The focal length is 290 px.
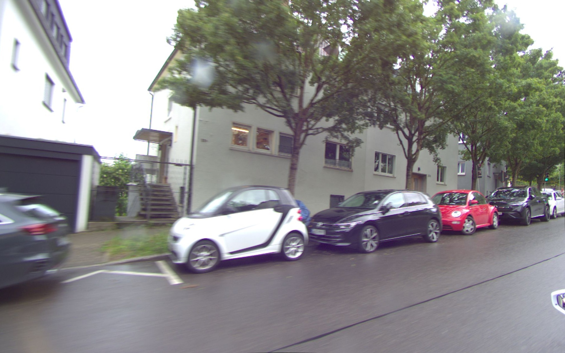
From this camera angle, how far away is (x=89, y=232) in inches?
352

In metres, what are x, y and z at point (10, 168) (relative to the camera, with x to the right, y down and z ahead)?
(-8.00, -0.27, 8.46)

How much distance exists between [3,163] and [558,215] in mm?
23597

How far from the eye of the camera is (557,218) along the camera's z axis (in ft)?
44.4

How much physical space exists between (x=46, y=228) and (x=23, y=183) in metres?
6.23

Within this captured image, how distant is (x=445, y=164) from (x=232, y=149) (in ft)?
57.0

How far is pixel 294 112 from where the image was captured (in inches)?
368

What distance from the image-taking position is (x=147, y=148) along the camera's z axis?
19.4 m

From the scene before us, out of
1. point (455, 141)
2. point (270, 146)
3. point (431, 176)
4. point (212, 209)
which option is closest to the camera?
point (212, 209)

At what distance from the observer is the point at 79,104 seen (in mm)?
19750

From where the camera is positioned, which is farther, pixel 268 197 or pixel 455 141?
pixel 455 141

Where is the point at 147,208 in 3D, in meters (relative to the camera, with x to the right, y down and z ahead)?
(-4.82, 1.00, 10.19)

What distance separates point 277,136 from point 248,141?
1.64m

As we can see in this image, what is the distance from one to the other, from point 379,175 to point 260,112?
28.2 feet

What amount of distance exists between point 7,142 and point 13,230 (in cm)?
656

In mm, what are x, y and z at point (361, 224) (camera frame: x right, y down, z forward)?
(1799, 1028, 6784)

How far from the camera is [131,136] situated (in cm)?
1596

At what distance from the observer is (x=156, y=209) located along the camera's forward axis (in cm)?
1201

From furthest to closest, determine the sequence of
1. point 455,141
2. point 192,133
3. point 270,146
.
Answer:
1. point 455,141
2. point 270,146
3. point 192,133

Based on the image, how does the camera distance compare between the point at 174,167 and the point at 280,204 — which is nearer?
the point at 280,204

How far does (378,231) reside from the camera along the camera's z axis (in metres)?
7.08

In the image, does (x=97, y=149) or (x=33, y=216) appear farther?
(x=97, y=149)

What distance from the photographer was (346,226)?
21.8 feet
